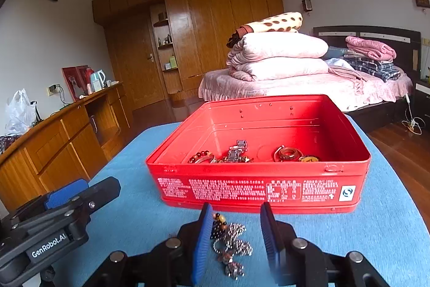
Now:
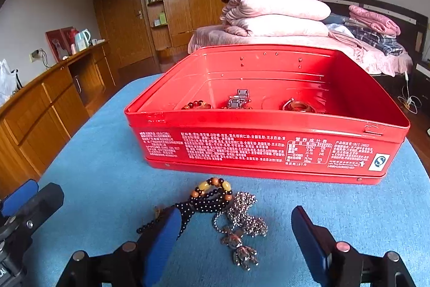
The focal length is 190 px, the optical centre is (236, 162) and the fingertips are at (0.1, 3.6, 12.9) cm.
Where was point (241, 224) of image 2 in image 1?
[232, 246]
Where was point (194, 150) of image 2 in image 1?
[199, 192]
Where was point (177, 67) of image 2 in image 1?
[187, 120]
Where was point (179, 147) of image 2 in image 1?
[187, 190]
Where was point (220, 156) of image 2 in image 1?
[218, 197]
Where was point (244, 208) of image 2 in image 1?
[235, 235]
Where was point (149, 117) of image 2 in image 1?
[165, 167]
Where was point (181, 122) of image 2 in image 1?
[189, 172]
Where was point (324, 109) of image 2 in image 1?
[312, 150]
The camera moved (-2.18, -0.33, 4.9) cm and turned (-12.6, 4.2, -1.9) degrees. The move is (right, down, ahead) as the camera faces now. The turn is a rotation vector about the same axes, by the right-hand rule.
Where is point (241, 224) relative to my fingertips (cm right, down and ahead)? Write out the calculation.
Match in image 1: (232, 246)
Lens distortion: small
Corrected for the turn = (232, 246) rotated by (12.6, -4.2, 1.9) degrees = (217, 200)
Disparity in x = 217 − 241 = -24 px
Pixels from centre = 217 − 236 = -19 px
Depth = (focal length × move right − pixels from centre × move ahead) ÷ disparity = (190 × (-2.18) − (-19) × 4.9) ÷ (-24) = (-414.2 − (-93.1)) ÷ (-24) = -321.1 ÷ (-24) = 13.4 cm
Right of the camera ≈ 0.3 cm
Down from the camera ≈ 4.6 cm
From the fingertips = (right, down, depth) − fingertips = (0.3, 4.6, 13.4) − (0.1, 3.6, 12.9) = (0.2, 1.0, 0.5) cm
Between the fingers? maybe
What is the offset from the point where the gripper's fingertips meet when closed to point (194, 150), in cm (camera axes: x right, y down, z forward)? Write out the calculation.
Match in image 1: (199, 192)
Lens distortion: small
Corrected for the turn = (199, 192) rotated by (12.6, -4.2, 1.9) degrees = (184, 149)
Disparity in x = 184 − 194 = -10 px
Pixels from centre = 184 − 236 = -52 px
Depth = (focal length × move right − pixels from centre × move ahead) ÷ disparity = (190 × (-2.18) − (-52) × 4.9) ÷ (-10) = (-414.2 − (-254.8)) ÷ (-10) = -159.4 ÷ (-10) = 15.9 cm
Right of the camera = (x − centre x) × depth ÷ focal length = (194 − 236) × 15.9 ÷ 190 = -3.5 cm
Down from the camera = (y − centre y) × depth ÷ focal length = (150 − 162) × 15.9 ÷ 190 = -1.0 cm
From the fingertips = (right, down, depth) − fingertips = (-3.5, -1.0, 15.9) − (0.1, 3.6, 12.9) = (-3.6, -4.6, 3.0) cm
Between the fingers? no
